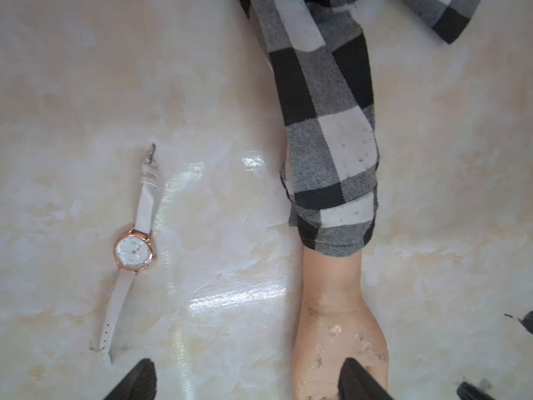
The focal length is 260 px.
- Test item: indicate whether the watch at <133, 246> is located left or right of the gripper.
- I'd say left.
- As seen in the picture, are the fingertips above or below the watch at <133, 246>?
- In the picture, the fingertips are below the watch at <133, 246>.
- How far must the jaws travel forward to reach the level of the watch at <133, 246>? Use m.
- That'd be 0.113 m.
